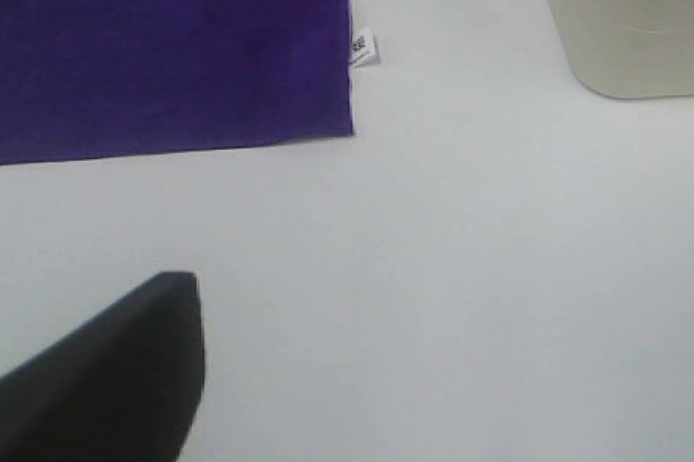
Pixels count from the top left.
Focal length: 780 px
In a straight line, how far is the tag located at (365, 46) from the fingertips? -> That's about 14.6 in.
